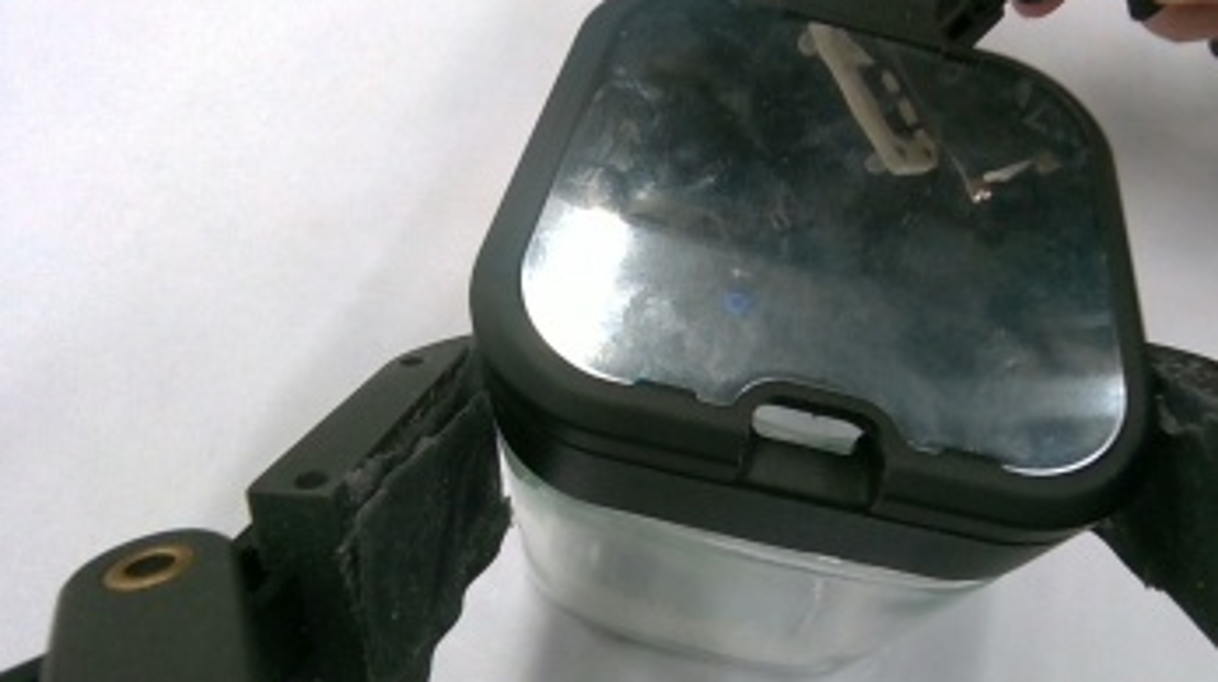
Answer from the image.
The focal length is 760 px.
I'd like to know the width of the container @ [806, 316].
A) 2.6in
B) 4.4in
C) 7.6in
A)
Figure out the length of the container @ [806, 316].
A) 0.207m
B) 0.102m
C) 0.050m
B)
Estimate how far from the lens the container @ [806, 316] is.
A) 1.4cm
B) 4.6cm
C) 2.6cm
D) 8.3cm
D)
